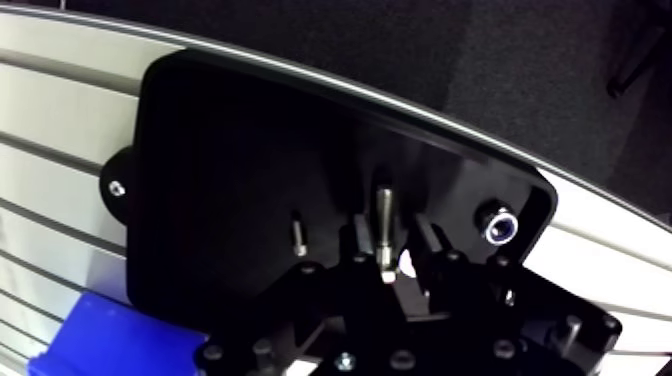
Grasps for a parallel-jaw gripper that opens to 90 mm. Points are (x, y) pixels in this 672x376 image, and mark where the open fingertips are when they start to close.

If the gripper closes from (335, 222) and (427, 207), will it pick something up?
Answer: Yes

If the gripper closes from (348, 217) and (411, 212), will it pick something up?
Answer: Yes

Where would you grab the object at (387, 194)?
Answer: [[328, 219], [434, 195]]

